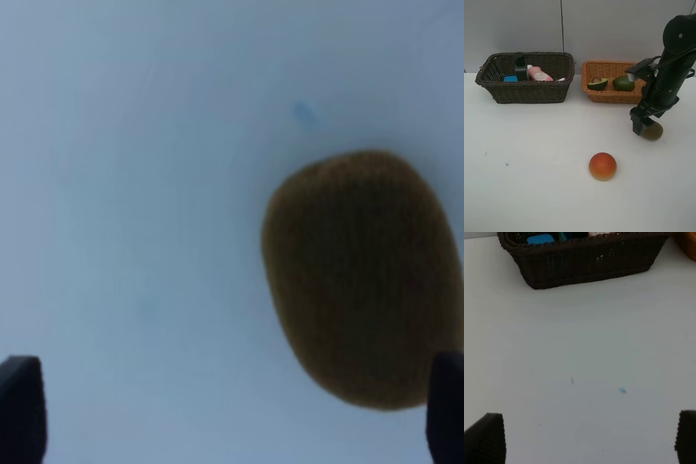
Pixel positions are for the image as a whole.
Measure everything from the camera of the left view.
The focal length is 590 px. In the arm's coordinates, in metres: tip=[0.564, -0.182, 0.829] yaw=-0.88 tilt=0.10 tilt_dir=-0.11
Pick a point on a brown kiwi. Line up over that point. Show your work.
Brown kiwi: at (365, 276)
Spot straight below the gripper: (203, 233)
Gap right in the image ~ 0.053 m
Gap up in the image ~ -0.010 m
Image right, in the arm's axes = (cos(yaw), sin(yaw)) = (cos(-0.88), sin(-0.88)) = (0.637, -0.771)
Image up, in the arm's axes = (-sin(yaw), cos(yaw)) = (0.771, 0.637)
Move = gap right * image right + gap up * image up = 0.053 * (0.637, -0.771) + (-0.010) * (0.771, 0.637) = (0.026, -0.047) m
New position = tip + move = (0.564, -0.182) + (0.026, -0.047) = (0.590, -0.229) m
Length of the move = sqrt(0.026**2 + (-0.047)**2) = 0.054 m
Lined up before the move (within 0.02 m)? 0.054 >= 0.02, so no
